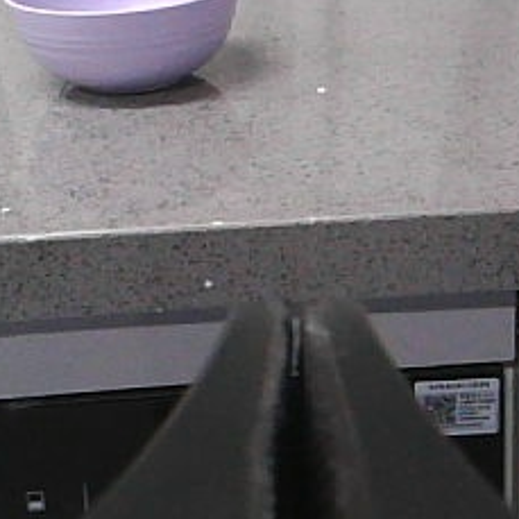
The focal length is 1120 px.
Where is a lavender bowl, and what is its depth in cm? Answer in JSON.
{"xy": [114, 26], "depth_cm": 58.3}
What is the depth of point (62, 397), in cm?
51.2
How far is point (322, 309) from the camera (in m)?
0.11
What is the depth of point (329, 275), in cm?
47.8
